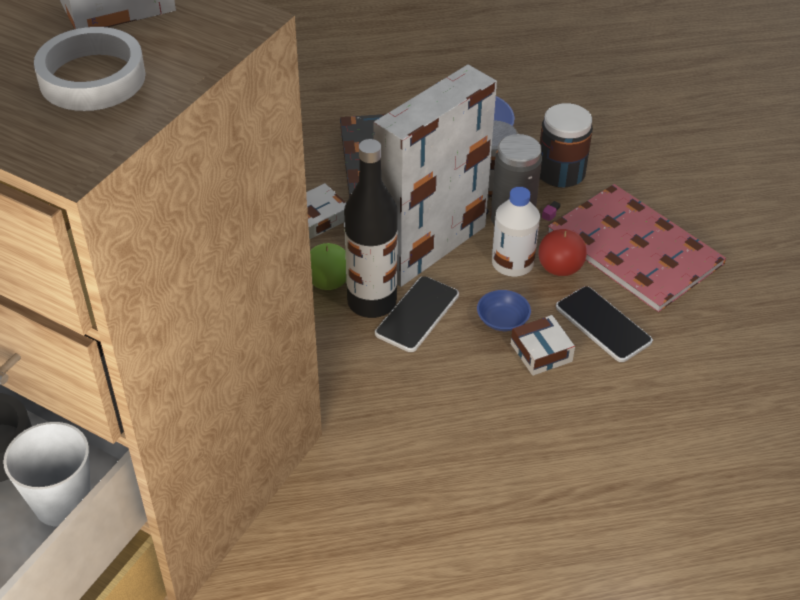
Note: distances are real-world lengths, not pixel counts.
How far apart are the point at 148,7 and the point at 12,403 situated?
1.686 feet

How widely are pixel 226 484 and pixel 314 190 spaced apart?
665 millimetres

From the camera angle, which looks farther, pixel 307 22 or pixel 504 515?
pixel 307 22

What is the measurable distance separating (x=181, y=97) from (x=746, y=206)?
119.6 centimetres

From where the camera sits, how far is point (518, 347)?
1744mm

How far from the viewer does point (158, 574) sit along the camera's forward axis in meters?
1.42

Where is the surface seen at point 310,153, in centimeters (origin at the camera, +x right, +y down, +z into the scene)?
(-15.5, -25.4, 207.1)

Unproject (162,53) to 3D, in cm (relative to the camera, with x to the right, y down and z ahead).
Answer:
(-22.3, -23.1, 112.0)

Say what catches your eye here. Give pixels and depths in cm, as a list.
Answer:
- jar [565,145]: 194.1 cm

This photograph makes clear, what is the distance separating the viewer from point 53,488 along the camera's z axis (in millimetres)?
1262

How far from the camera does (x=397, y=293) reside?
6.034 ft

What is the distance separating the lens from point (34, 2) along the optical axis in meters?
1.18

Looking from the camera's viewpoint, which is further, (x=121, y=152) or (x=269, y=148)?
(x=269, y=148)

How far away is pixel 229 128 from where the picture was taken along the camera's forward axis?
1137mm

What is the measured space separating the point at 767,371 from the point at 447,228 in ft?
1.72

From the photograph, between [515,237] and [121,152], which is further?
[515,237]

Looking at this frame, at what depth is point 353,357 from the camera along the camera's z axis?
174.8cm

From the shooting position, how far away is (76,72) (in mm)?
1098
